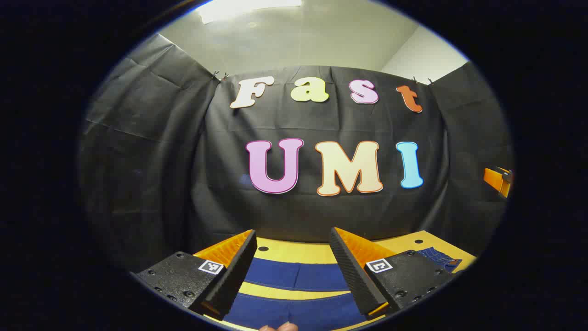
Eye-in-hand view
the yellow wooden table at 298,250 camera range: 21 inches
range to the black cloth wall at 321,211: 28 inches
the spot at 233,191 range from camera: 30 inches
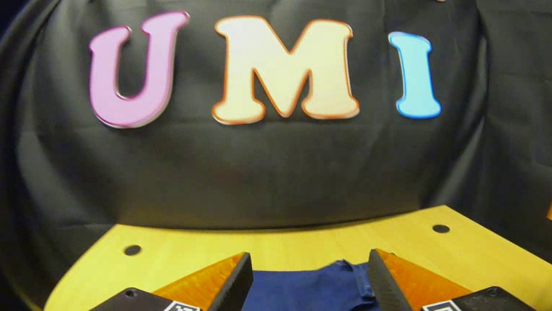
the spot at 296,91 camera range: 20 inches
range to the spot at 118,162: 20 inches
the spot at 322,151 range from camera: 21 inches
